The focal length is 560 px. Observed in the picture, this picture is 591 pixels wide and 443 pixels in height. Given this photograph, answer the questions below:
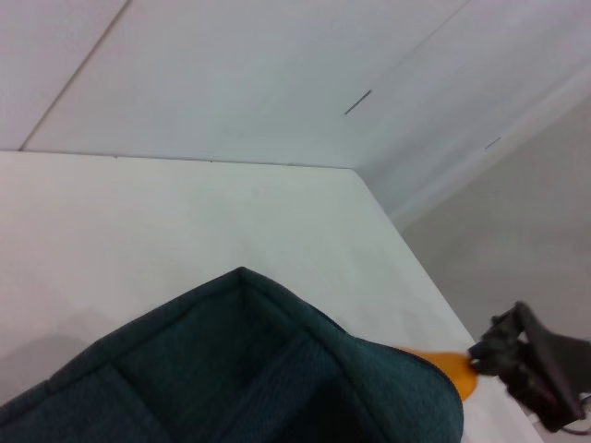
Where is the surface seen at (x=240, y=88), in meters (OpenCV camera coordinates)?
(-0.043, -0.120, 0.498)

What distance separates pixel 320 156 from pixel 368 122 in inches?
3.08

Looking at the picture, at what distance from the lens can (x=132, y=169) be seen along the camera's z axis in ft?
1.653

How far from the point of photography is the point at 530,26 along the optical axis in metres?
0.730

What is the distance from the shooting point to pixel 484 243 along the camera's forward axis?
1.457m

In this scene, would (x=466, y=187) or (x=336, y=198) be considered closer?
(x=336, y=198)

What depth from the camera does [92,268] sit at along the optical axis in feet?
1.342

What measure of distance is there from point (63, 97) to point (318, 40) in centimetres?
22.0

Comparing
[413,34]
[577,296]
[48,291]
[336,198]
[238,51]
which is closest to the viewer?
[48,291]

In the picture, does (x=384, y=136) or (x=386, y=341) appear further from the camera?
(x=384, y=136)

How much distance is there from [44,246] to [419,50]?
0.439 metres

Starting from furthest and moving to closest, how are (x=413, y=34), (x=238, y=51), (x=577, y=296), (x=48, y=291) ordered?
(x=577, y=296) → (x=413, y=34) → (x=238, y=51) → (x=48, y=291)

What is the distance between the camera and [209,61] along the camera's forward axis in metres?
0.438

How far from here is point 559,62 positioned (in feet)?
3.087

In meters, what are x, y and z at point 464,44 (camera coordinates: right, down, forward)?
(0.206, -0.213, 0.672)

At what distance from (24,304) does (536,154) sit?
4.293ft

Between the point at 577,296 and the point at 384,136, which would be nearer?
the point at 384,136

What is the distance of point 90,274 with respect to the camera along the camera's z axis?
40.4 cm

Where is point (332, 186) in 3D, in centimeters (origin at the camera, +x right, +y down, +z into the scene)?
(6.2, -5.3, 79.9)

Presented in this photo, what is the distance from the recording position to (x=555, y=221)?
4.486 feet

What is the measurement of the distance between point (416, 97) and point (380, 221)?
196mm

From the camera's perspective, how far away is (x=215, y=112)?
512mm

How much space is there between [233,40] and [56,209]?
0.183 meters
